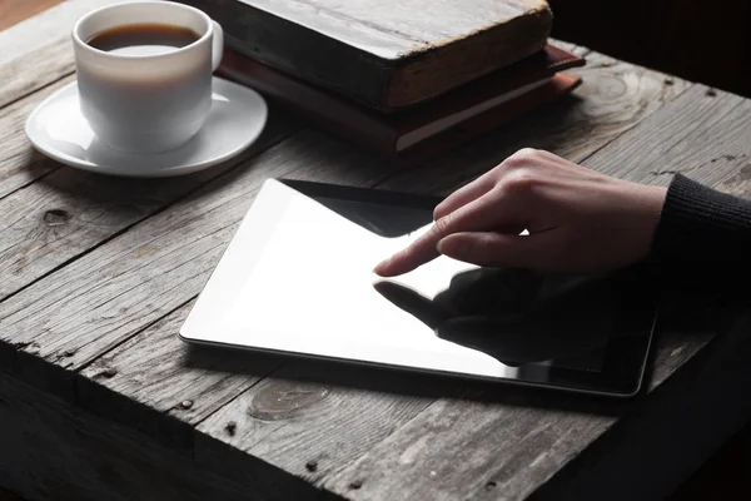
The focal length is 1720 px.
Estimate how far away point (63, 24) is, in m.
1.23
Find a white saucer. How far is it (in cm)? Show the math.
Pixel: (192, 157)
Endpoints: (29, 139), (262, 129)
Size in pixels = sqrt((262 - 29)**2 + (139 - 129)**2) = 233 px
Real size ~ 14.6 cm
Distance = focal length * real size / size in pixels = 1720 * 14.6 / 233 = 107.8 cm
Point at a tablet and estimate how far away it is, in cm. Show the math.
Pixel: (421, 307)
Endpoints: (222, 262), (650, 341)
Size in pixels = sqrt((650 - 222)**2 + (341 - 262)**2) = 435 px
Real size ~ 23.4 cm
Distance = focal length * real size / size in pixels = 1720 * 23.4 / 435 = 92.5 cm
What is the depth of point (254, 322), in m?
0.91
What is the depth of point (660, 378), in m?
0.89
